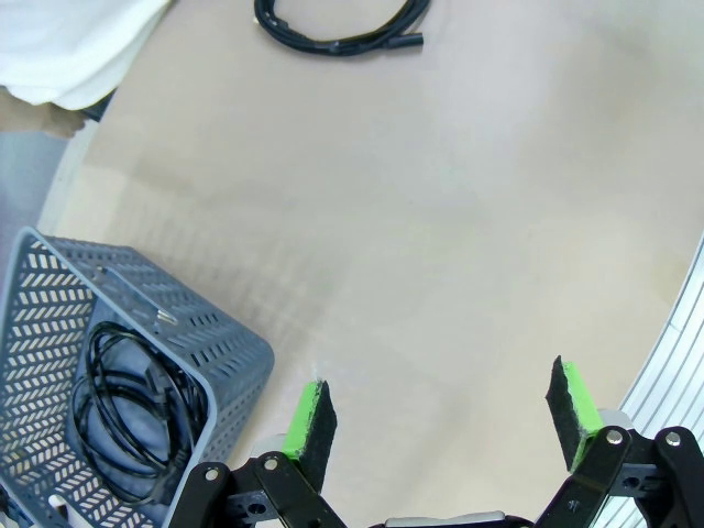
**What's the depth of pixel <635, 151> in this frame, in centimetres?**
Approx. 27.9 cm.

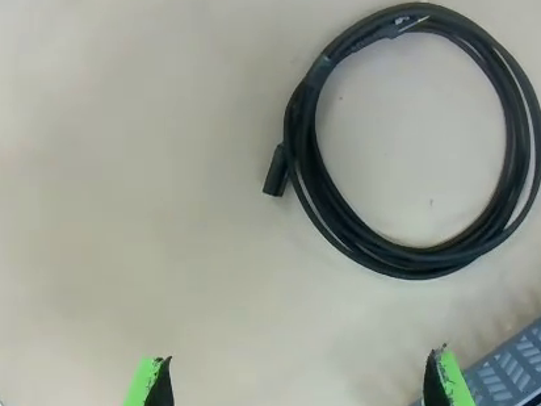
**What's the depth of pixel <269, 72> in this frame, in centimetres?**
Approx. 29.7 cm.

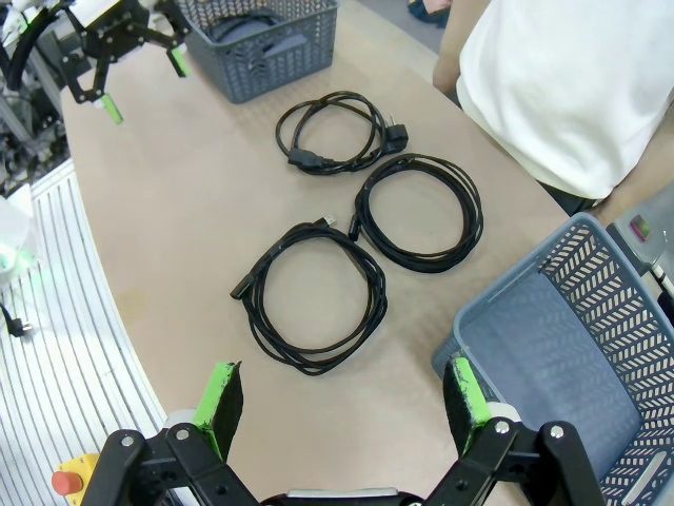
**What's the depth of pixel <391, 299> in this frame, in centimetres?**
Approx. 44.2 cm.

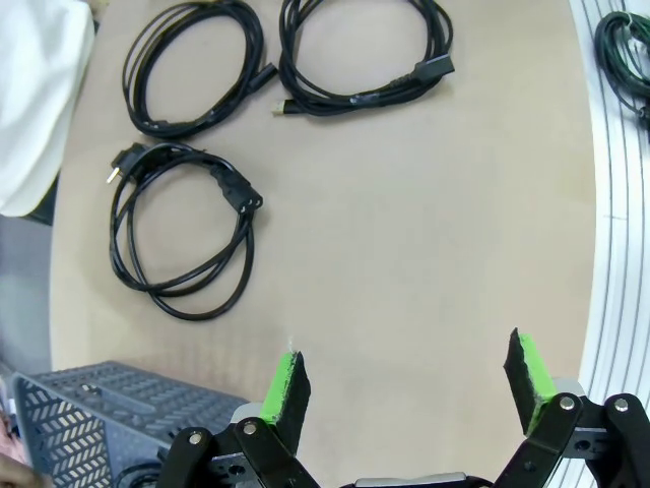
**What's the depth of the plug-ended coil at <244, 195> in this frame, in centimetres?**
Approx. 28.7 cm.

